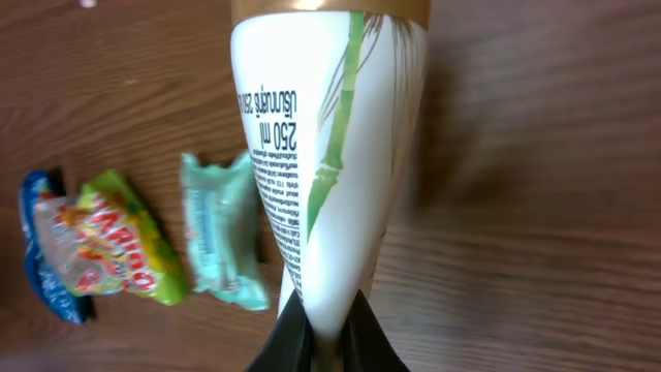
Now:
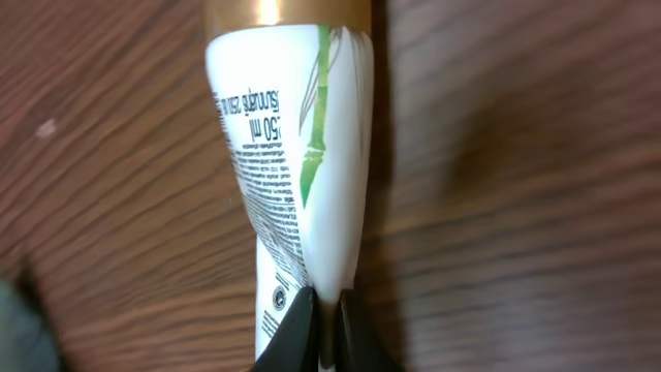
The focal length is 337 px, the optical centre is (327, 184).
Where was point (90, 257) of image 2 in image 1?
hidden
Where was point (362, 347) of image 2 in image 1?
on the gripper
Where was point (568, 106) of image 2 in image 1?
out of view
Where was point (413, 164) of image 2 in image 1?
[640, 202]
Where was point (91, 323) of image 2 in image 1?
hidden
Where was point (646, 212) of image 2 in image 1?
out of view
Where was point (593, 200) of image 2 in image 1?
out of view
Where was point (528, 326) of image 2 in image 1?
out of view
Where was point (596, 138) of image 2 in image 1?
out of view
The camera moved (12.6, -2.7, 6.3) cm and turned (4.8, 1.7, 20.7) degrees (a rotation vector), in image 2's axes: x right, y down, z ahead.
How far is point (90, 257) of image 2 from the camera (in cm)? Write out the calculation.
Same point in image 1: hidden, so can't triangulate
Depth by eye ≈ 18.3 cm
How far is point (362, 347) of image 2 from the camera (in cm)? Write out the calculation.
Same point in image 1: it moves with the camera, so can't triangulate
Depth by eye ≈ 6.2 cm
